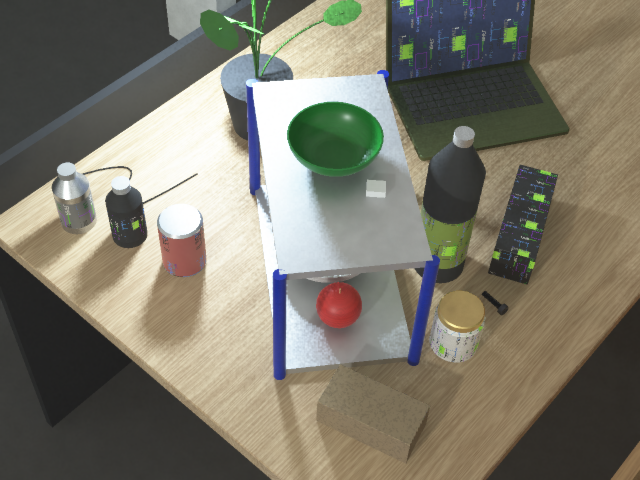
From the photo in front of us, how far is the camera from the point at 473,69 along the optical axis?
198.7 centimetres

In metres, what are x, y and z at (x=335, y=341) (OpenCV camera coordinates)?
(0.025, 0.161, 1.570)

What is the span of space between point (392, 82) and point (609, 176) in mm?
454

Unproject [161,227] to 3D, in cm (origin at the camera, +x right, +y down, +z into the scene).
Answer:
(-25.4, -2.0, 158.2)

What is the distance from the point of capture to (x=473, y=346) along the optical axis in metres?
1.54

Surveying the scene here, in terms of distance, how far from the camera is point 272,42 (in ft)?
6.71

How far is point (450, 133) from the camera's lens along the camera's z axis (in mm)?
1877

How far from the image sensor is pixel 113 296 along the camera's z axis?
1.63 meters

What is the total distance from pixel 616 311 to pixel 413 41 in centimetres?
65.1

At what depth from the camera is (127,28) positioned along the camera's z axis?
315.6 centimetres

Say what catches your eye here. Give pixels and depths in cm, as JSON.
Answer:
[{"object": "block", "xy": [376, 188], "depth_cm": 143.2}, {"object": "bottle", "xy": [73, 200], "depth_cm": 164.2}]

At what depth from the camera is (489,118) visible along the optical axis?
1906mm

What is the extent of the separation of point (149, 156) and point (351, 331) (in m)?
0.54

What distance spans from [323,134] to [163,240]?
12.45 inches

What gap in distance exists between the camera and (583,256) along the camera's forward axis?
1713 mm

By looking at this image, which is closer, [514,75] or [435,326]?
[435,326]

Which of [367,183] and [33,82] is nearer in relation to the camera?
[367,183]

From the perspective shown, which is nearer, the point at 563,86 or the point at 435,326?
the point at 435,326
